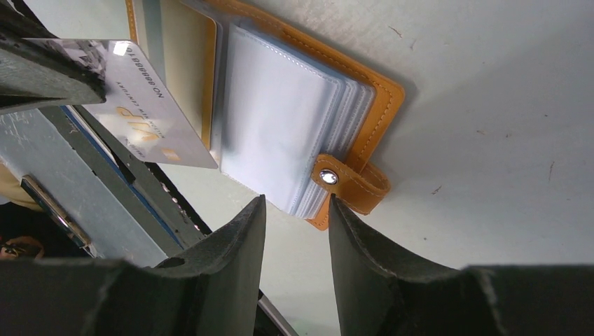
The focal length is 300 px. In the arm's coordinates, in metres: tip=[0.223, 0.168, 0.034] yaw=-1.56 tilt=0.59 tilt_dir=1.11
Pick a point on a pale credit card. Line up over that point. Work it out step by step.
Pale credit card: at (139, 115)
Where the gripper would land: (308, 188)
Error right in the image ≈ -0.072 m
Error up in the image ≈ 0.039 m
Image right, in the arm's axes = (cos(yaw), sin(yaw)) = (cos(-1.56), sin(-1.56)) = (0.011, -1.000)
Image up, in the arm's axes = (-sin(yaw), cos(yaw)) = (1.000, 0.011)
Move = error right · image right + error up · image up = -0.072 · (0.011, -1.000) + 0.039 · (1.000, 0.011) = (0.038, 0.072) m
Goal = tip + move = (0.223, 0.168) + (0.038, 0.072) = (0.261, 0.240) m
Distance to move = √(0.038² + 0.072²) = 0.081 m
Lined up already (within 0.02 m)? 0.081 ≥ 0.02, so no
